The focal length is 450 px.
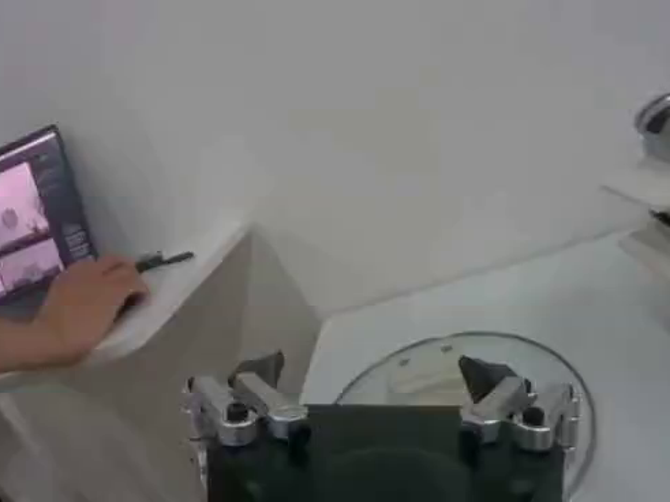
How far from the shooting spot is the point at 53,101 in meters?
0.738

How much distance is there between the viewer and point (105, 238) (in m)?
0.808

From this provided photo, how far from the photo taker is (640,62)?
578 millimetres

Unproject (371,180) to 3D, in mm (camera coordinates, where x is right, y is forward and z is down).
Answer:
(57, 694, -108)

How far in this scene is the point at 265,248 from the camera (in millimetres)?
765

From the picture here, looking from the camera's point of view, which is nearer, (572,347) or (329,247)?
(572,347)

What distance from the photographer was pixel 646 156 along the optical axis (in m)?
0.361

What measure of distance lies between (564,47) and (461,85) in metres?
0.139

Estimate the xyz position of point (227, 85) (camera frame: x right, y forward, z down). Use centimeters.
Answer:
(-16.0, 68.1, -24.7)

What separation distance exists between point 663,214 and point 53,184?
822 mm

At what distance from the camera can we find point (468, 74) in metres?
0.619

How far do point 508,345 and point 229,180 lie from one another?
485 mm

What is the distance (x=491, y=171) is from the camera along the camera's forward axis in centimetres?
65.8

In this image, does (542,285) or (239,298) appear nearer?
(542,285)

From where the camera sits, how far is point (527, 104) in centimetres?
61.9

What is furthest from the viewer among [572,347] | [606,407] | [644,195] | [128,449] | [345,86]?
[128,449]

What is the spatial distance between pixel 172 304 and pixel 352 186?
1.091 ft

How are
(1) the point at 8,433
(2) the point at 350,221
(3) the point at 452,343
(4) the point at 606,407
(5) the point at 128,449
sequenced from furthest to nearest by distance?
(5) the point at 128,449, (1) the point at 8,433, (2) the point at 350,221, (3) the point at 452,343, (4) the point at 606,407

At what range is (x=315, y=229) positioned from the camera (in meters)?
0.738

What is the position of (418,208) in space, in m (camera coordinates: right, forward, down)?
(0.129, 0.696, -0.066)

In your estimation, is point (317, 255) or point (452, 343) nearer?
point (452, 343)

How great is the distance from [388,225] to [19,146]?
613 mm

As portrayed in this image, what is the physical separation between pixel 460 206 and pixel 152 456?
82.8 cm
